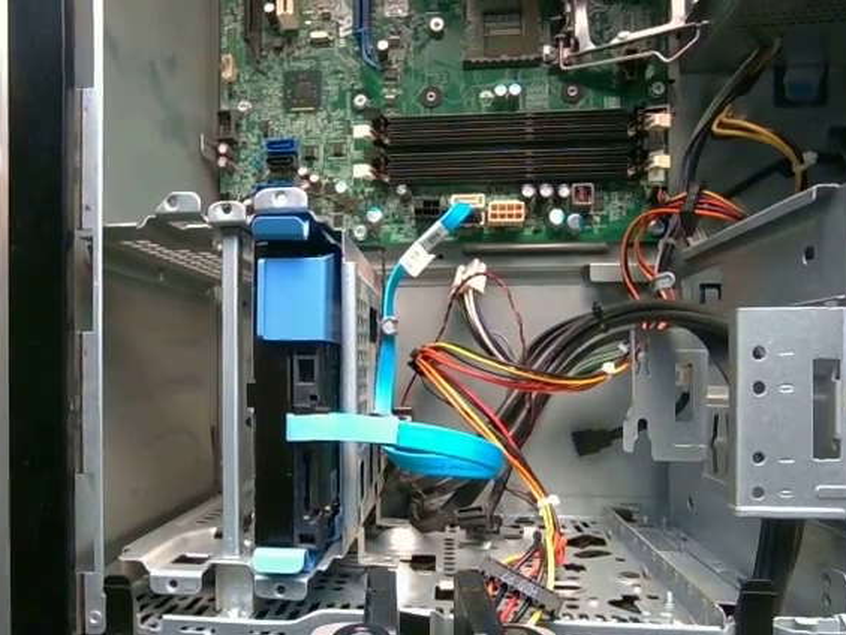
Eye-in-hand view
Q: How wide is the small square chip located at x=303, y=83 where the fingers would close on it in cm?
A: 2
Q: Guess how far the motherboard is from the lens. Measure in cm.
A: 32
